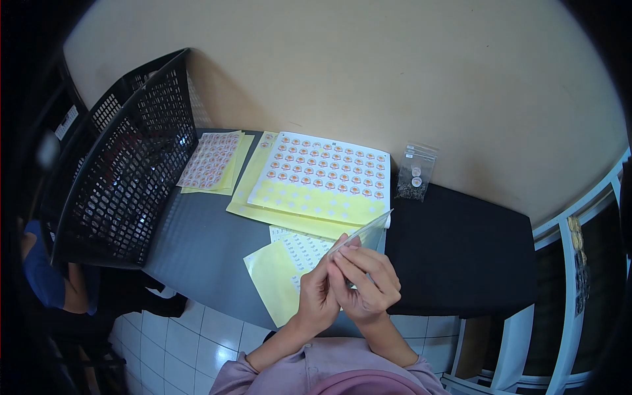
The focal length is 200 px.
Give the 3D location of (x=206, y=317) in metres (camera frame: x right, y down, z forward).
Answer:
(-0.832, 0.759, 1.069)

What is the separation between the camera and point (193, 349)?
3.040 ft

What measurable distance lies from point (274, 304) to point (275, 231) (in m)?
0.159

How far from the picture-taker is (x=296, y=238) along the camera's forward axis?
433 millimetres

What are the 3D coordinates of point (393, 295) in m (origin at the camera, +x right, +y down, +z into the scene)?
(0.071, 0.093, 0.193)

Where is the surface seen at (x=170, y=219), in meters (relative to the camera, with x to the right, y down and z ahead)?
(-0.424, 0.031, 0.428)

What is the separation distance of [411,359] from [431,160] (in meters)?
0.500

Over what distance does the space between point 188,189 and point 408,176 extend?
0.625 meters

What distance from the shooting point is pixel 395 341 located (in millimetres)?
255

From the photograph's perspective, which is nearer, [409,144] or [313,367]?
[313,367]

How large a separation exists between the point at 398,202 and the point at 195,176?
0.600 metres

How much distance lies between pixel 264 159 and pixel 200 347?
1.370 m

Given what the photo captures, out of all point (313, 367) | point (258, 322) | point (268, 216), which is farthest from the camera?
point (268, 216)

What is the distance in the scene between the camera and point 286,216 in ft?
1.470

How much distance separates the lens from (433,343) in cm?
106.5

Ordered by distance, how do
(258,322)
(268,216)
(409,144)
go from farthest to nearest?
(409,144), (268,216), (258,322)

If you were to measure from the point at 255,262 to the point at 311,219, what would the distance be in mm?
155

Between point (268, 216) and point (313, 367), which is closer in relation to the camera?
point (313, 367)

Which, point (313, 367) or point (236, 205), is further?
point (236, 205)

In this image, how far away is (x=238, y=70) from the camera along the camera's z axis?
38.1 centimetres

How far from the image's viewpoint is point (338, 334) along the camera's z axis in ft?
1.104

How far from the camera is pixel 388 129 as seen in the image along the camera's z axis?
532 mm

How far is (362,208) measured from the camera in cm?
45.9
